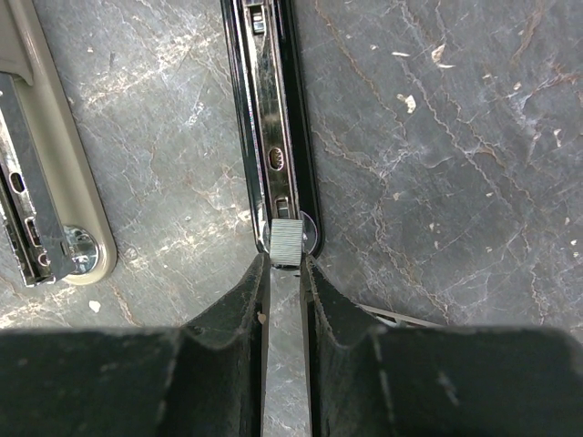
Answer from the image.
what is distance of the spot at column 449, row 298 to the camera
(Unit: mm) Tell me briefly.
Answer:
I'd estimate 198 mm.
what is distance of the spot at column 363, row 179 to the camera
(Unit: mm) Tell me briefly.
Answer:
I'd estimate 182 mm.
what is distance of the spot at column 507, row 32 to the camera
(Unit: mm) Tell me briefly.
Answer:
I'd estimate 163 mm.
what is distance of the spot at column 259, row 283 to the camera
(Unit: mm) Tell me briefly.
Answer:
I'd estimate 110 mm.
